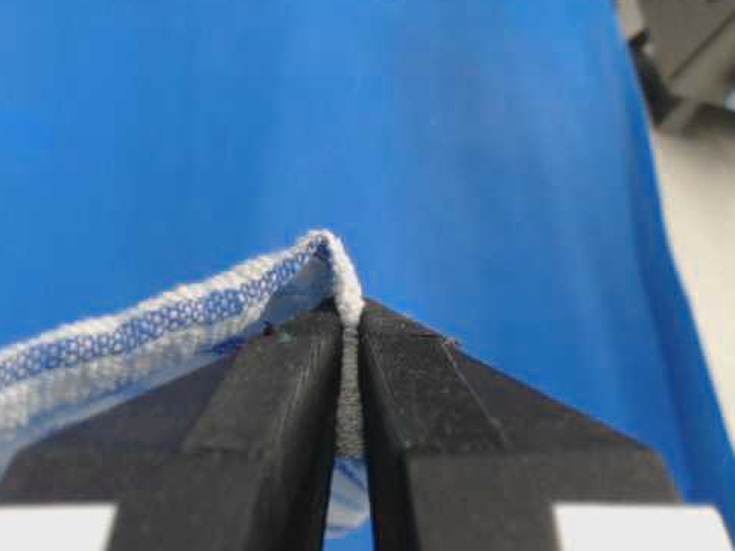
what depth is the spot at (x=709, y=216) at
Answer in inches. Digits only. 65.5
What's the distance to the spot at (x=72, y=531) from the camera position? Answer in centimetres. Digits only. 7.1
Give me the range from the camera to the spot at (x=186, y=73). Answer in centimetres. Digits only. 33.8
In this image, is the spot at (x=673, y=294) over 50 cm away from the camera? no
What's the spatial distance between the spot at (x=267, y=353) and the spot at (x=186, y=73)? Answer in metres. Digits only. 0.234
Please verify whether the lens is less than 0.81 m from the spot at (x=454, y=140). yes
